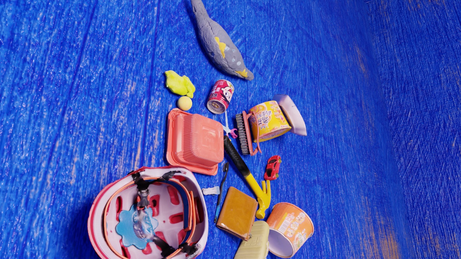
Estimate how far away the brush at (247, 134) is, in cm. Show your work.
Edges: (244, 110), (251, 155)
Actual span parallel to the image plane: about 14.9 cm
Span in the image = sqrt((251 - 244)^2 + (155 - 110)^2) = 46 px
Focal length: about 330 px
Distance from the camera = focal length * actual span / span in the image = 330 * 14.9 / 46 = 106.9 cm
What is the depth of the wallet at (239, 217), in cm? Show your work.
Edges: (246, 194), (231, 234)
Actual span parallel to the image plane: about 12.3 cm
Span in the image = sqrt((246 - 231)^2 + (234 - 194)^2) = 43 px
Distance from the camera = focal length * actual span / span in the image = 330 * 12.3 / 43 = 94.4 cm
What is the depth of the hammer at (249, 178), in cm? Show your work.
Edges: (225, 135), (263, 218)
Actual span parallel to the image plane: about 28.7 cm
Span in the image = sqrt((263 - 225)^2 + (218 - 135)^2) = 91 px
Distance from the camera = focal length * actual span / span in the image = 330 * 28.7 / 91 = 104.1 cm
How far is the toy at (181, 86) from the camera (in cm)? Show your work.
Edges: (166, 78), (195, 90)
Actual span parallel to the image plane: about 8.8 cm
Span in the image = sqrt((195 - 166)^2 + (90 - 78)^2) = 31 px
Distance from the camera = focal length * actual span / span in the image = 330 * 8.8 / 31 = 93.7 cm
